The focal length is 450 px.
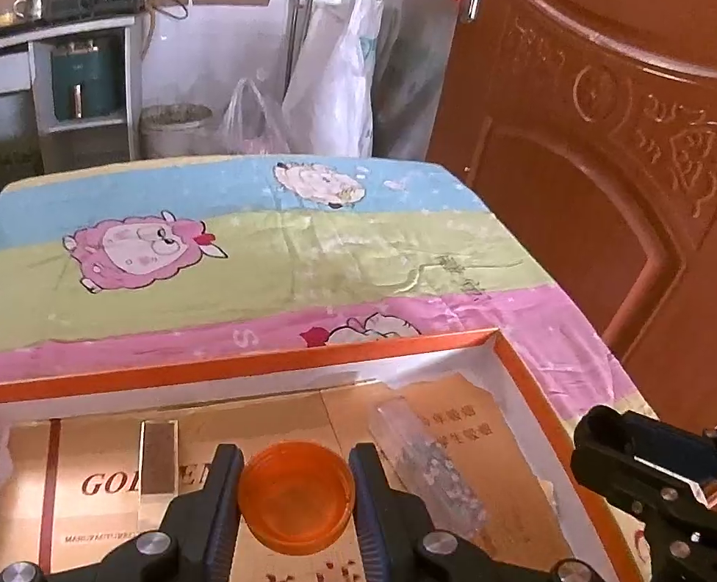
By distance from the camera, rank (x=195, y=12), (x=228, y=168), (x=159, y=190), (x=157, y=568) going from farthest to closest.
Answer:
1. (x=195, y=12)
2. (x=228, y=168)
3. (x=159, y=190)
4. (x=157, y=568)

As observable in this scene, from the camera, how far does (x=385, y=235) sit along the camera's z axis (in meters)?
0.40

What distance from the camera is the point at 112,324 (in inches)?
10.07

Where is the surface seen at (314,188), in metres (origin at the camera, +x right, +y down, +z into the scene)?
(-0.043, -0.103, 0.446)

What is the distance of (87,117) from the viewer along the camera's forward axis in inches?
50.16

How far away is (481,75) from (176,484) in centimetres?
88.7

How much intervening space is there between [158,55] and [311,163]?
1.48 metres

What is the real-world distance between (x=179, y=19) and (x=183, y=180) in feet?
5.00

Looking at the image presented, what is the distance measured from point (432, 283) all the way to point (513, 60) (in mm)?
602

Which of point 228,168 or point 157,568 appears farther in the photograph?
point 228,168

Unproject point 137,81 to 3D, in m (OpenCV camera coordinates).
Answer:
(-0.740, -0.763, 1.329)

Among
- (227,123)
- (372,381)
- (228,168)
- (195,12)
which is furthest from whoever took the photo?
(195,12)

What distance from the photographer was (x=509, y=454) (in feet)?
0.77

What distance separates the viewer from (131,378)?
0.638 feet

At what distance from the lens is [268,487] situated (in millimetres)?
100

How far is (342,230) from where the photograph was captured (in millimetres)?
389

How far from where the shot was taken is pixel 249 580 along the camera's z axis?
15.2cm

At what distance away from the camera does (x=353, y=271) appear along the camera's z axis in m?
0.34

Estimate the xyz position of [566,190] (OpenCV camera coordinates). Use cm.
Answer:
(33.8, -16.8, 66.6)

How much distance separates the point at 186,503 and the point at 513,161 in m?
0.82

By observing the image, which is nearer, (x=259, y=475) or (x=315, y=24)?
(x=259, y=475)

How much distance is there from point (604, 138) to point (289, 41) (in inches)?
60.01

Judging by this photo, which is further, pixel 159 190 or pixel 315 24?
pixel 315 24
